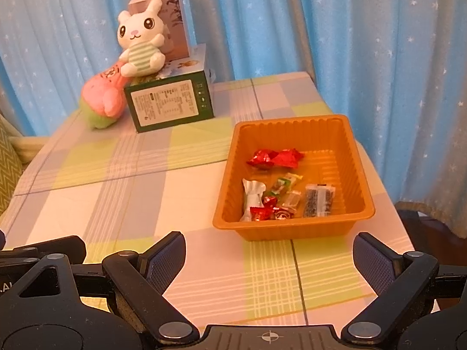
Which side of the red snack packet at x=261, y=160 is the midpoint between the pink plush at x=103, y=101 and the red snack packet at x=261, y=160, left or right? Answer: left
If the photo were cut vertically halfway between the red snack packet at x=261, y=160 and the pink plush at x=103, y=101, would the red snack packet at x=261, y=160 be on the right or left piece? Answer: right
